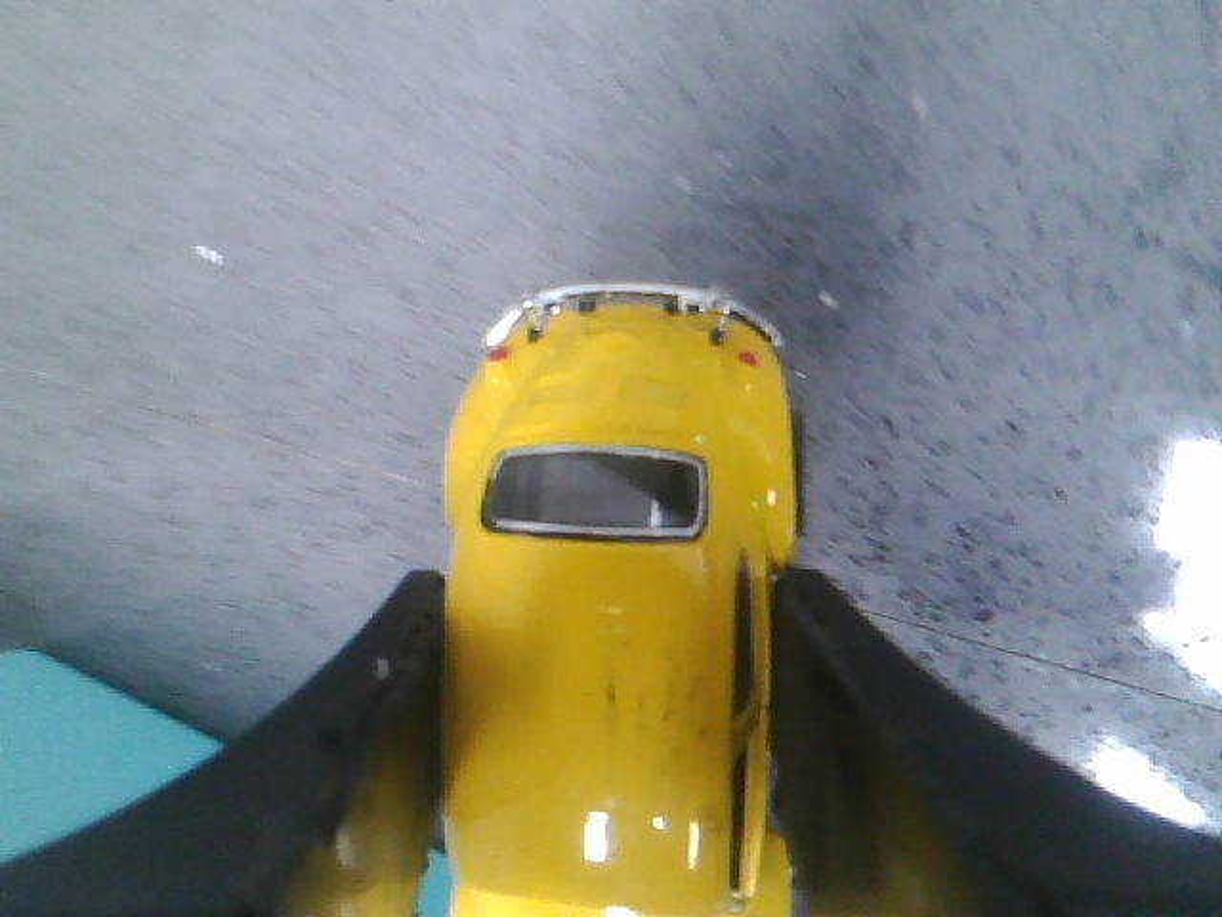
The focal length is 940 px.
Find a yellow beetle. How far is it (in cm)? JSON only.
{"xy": [621, 488], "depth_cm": 10.5}
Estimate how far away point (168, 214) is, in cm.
27.5
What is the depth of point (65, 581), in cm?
29.2
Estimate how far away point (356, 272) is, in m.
0.253
